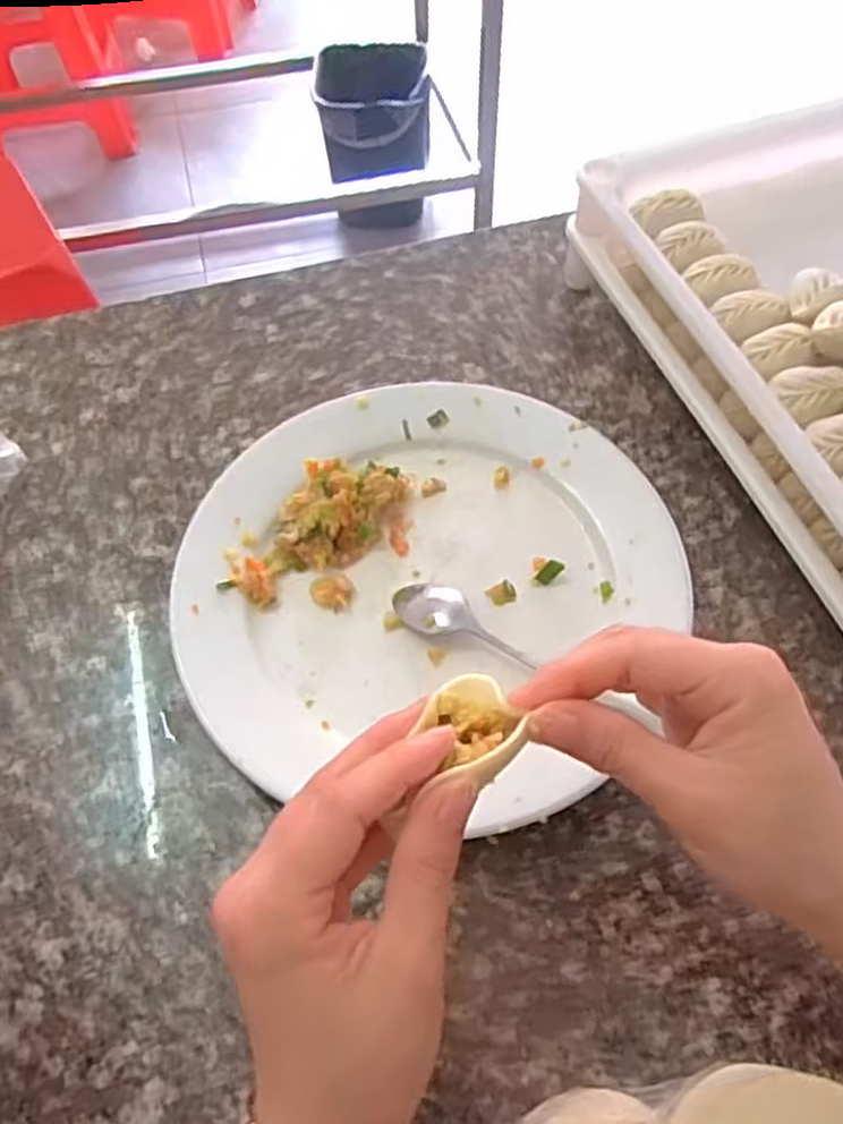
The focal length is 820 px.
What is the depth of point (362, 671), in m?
0.398
